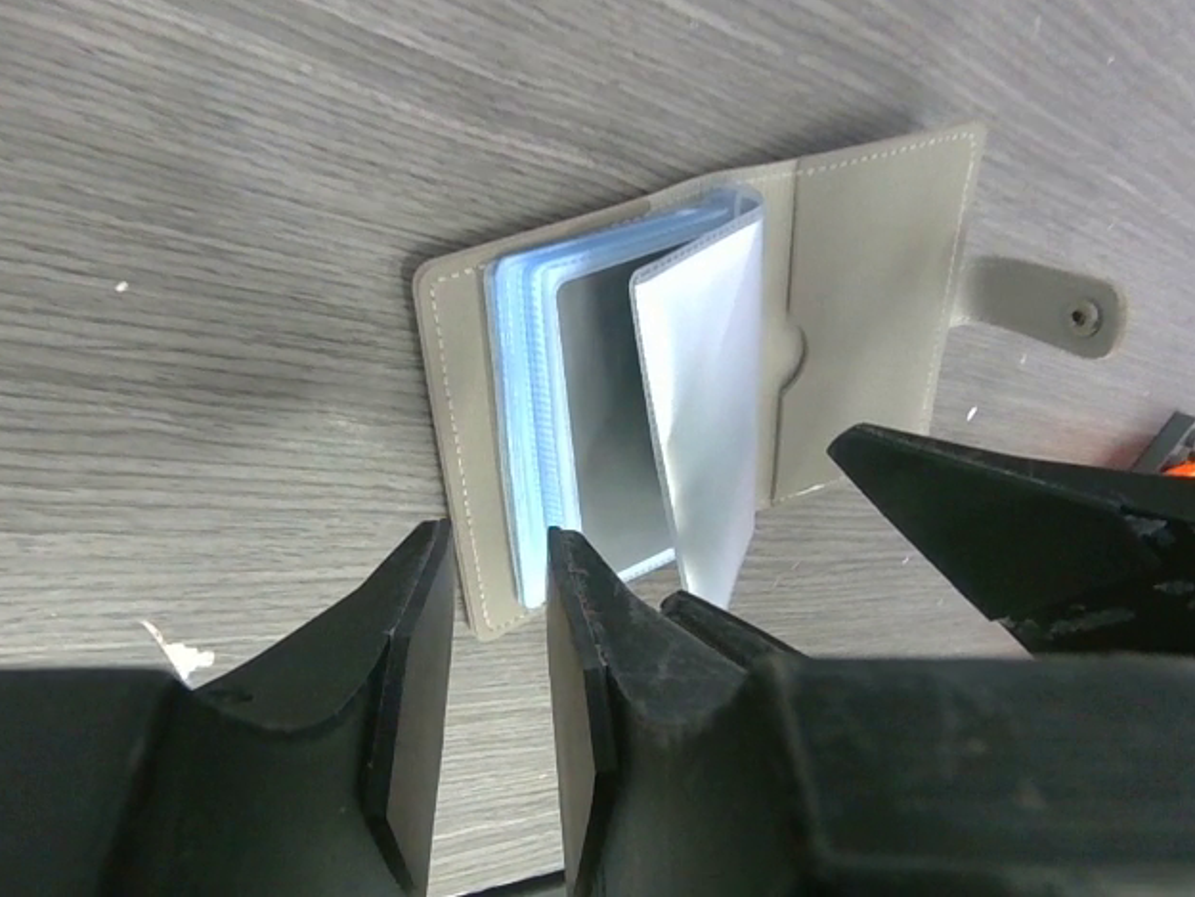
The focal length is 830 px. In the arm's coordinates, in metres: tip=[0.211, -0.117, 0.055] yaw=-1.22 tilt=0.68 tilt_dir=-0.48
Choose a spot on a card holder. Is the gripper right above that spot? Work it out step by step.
Card holder: pixel (834, 270)
Going straight down, the gripper lands at: (393, 449)
Gap right in the image ≈ 0.132 m
Gap up in the image ≈ 0.026 m
Image right, in the arm's axes = (cos(yaw), sin(yaw)) = (cos(-1.22), sin(-1.22)) = (0.344, -0.939)
Image up, in the arm's axes = (-sin(yaw), cos(yaw)) = (0.939, 0.344)
Move = gap right × image right + gap up × image up = 0.132 × (0.344, -0.939) + 0.026 × (0.939, 0.344) = (0.070, -0.115) m
New position = tip + move = (0.211, -0.117) + (0.070, -0.115) = (0.281, -0.232) m
Length of the move = √(0.070² + (-0.115)²) = 0.135 m
Lined up (within 0.02 m)? 0.135 ≥ 0.02, so no
